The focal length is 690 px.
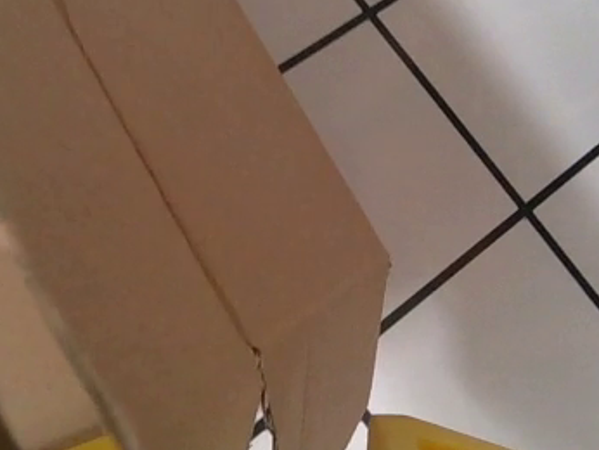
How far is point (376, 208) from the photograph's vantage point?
259mm

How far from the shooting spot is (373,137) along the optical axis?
26.4cm

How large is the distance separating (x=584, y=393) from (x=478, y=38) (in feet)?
0.47

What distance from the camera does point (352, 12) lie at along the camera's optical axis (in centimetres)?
27.5

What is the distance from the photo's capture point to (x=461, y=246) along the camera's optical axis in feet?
0.86

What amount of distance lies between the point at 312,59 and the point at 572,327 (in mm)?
142

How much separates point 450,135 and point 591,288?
8.0 centimetres

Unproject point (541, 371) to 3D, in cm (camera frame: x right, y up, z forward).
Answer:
(8.9, -5.4, 25.9)

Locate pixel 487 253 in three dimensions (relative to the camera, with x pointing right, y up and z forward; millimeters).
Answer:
(71, -11, 264)

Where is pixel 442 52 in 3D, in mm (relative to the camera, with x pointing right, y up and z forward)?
(58, 70, 280)

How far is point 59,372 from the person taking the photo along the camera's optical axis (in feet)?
0.72

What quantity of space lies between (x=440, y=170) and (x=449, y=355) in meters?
0.07

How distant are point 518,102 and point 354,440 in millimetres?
149

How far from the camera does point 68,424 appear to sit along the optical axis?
21.8cm

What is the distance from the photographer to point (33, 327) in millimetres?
222

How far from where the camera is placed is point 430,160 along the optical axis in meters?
0.27

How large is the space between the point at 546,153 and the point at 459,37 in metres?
0.06

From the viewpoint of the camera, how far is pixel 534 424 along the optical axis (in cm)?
25.4
